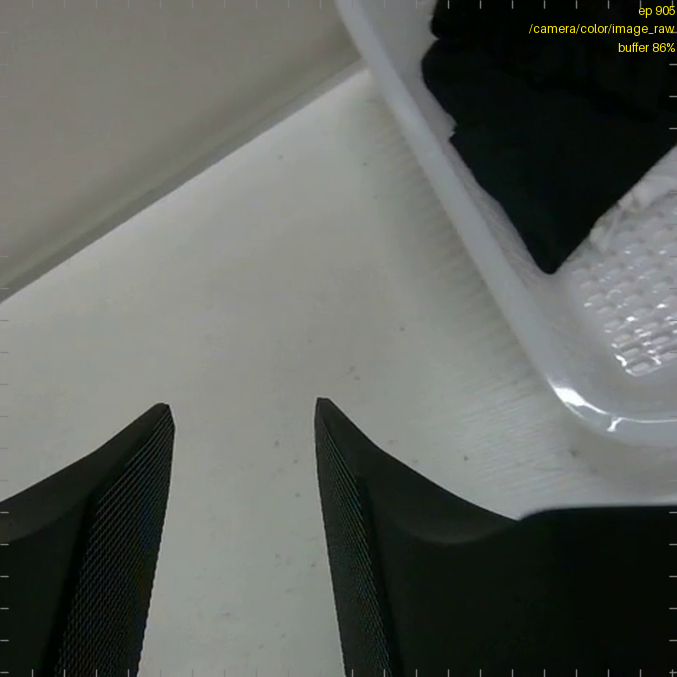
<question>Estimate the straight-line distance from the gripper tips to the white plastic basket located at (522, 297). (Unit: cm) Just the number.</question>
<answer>16.3</answer>
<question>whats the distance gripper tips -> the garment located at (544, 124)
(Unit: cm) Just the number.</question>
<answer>29.0</answer>
